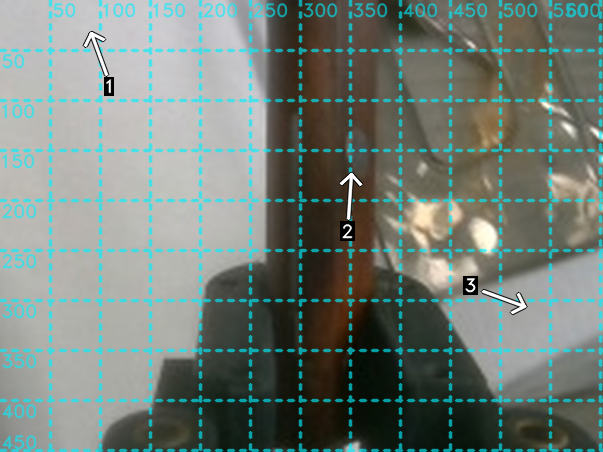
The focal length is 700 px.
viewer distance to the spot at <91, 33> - 18.7 cm
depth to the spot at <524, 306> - 27.3 cm
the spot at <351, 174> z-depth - 8.1 cm
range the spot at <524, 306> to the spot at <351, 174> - 21.1 cm
